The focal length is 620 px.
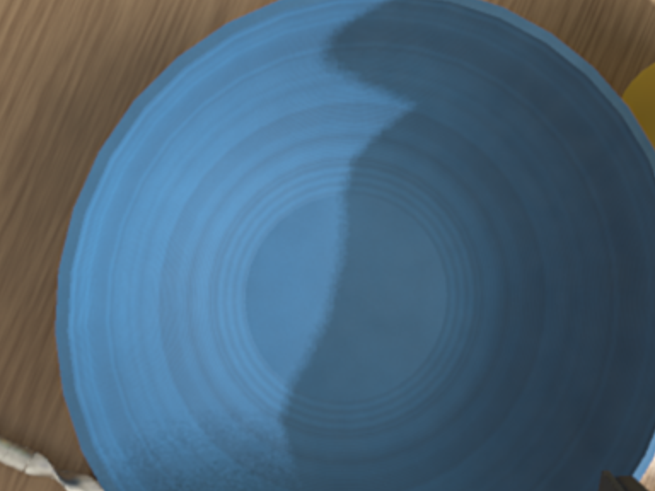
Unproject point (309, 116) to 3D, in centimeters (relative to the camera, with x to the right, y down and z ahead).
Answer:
(-0.6, -4.2, 20.4)

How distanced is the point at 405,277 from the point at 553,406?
2.60 inches

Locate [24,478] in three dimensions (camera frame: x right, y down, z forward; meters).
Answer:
(-0.104, 0.080, 0.204)

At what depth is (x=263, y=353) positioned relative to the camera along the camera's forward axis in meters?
0.217

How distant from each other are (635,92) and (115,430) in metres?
0.217

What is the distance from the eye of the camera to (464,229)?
23.0cm

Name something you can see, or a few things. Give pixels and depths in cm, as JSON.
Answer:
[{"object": "bowl", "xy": [372, 299], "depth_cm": 22.6}]

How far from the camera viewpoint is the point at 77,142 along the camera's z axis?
20.6 centimetres

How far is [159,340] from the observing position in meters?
0.192

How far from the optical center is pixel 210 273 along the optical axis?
0.687 ft

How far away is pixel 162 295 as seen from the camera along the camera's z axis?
19.4 cm

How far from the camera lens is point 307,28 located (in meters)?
0.173

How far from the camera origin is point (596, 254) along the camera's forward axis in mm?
210
